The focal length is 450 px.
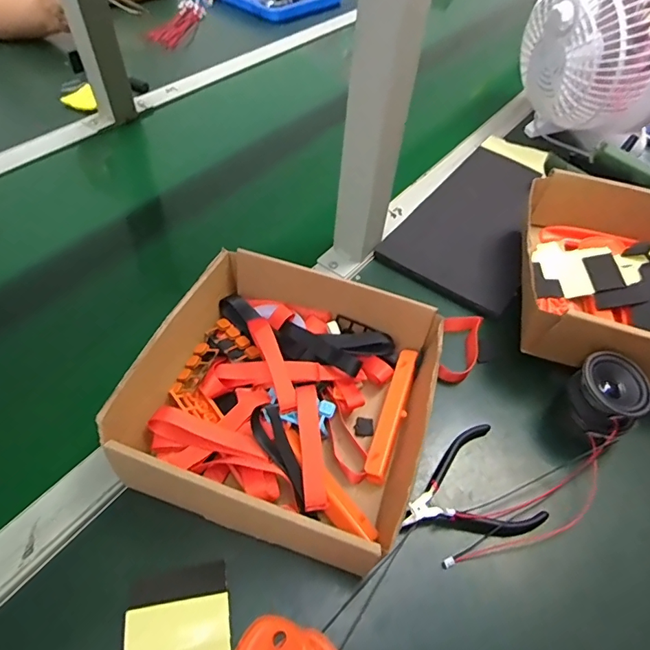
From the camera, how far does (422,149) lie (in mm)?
1806

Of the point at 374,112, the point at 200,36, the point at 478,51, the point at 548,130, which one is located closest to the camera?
the point at 374,112

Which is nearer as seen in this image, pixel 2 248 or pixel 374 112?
pixel 374 112

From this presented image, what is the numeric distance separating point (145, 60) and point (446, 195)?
2.092 ft

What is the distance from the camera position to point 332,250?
515mm

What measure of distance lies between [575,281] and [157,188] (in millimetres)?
622

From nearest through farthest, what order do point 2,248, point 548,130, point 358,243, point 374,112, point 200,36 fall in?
point 374,112, point 358,243, point 2,248, point 548,130, point 200,36

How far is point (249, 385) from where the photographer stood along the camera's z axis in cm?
37.3

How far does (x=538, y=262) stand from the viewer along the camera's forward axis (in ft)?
1.594

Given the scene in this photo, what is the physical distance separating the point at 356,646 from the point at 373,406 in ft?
0.563

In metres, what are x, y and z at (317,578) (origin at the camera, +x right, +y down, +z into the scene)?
(-0.005, 0.175, 0.311)

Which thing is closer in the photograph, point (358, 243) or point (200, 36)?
point (358, 243)

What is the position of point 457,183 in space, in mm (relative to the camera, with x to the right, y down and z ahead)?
(181, -194, 616)

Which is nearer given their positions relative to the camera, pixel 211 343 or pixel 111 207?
pixel 211 343

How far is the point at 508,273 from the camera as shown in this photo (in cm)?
50.6

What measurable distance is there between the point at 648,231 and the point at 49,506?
0.618 m

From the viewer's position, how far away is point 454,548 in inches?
12.92

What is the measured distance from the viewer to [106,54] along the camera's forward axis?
0.607 metres

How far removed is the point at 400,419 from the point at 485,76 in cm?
184.3

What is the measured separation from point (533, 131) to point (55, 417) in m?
0.752

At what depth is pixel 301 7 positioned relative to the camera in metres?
0.945

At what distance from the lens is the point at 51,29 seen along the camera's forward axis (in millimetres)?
804

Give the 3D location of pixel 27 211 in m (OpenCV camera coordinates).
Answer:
(-0.397, -0.152, 0.604)
